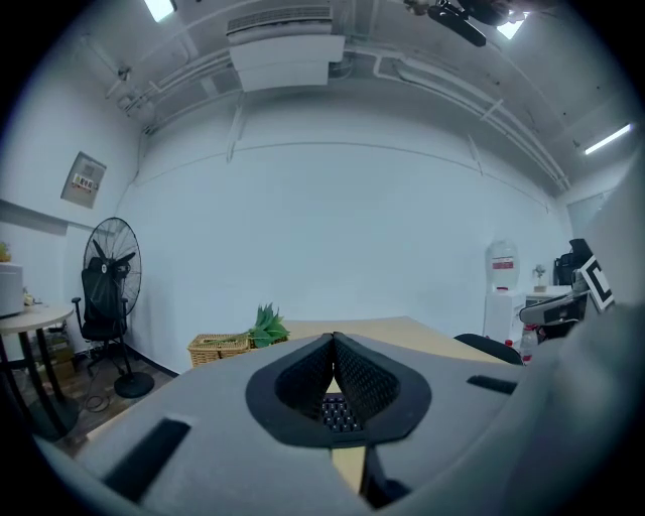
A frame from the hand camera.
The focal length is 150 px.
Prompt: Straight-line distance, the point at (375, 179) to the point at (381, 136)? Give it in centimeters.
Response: Around 50.1 centimeters, point to point.

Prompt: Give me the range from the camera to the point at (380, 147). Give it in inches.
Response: I'd say 42.4 inches.

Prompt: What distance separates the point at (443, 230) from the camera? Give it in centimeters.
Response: It's roughly 101.5 centimeters from the lens.

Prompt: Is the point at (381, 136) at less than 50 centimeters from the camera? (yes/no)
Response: no

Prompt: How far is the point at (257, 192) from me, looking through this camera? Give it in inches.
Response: 40.2 inches or so.

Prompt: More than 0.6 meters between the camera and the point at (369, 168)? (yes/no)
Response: yes

